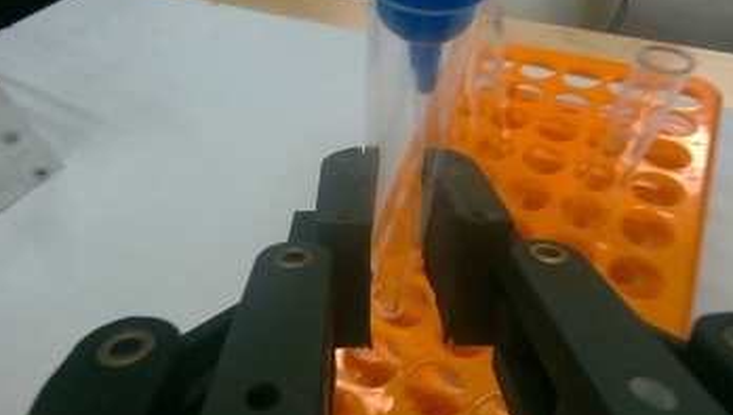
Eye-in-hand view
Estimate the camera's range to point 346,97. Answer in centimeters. 33.1 centimeters
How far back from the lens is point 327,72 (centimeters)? 35.5 centimeters
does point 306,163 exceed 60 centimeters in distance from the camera No
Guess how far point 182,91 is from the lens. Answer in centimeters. 36.1 centimeters
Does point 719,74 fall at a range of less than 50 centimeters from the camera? Yes
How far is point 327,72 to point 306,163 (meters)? 0.101 meters
